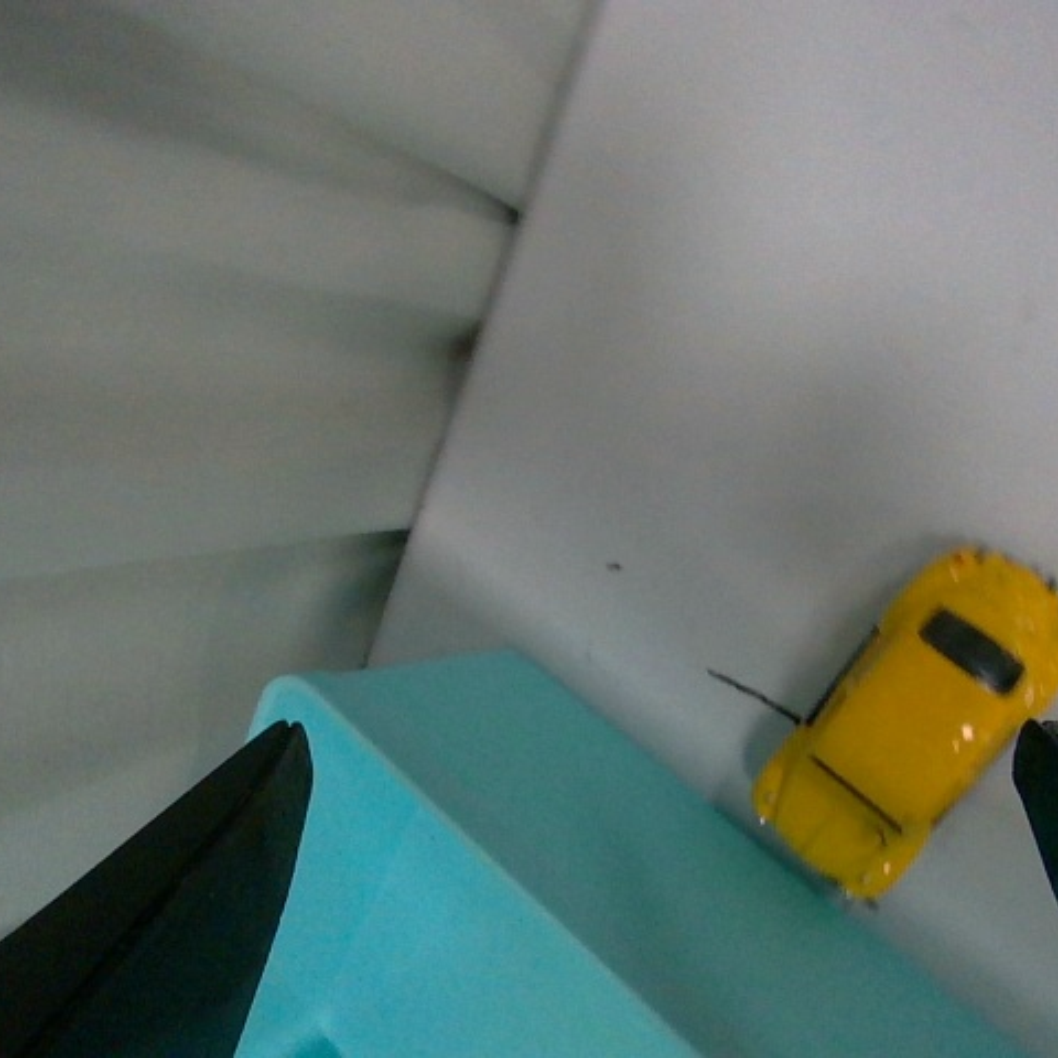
table in view = YES
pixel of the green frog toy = can't see any green frog toy
yellow beetle toy (x, y) = (920, 717)
turquoise bin pixel = (527, 882)
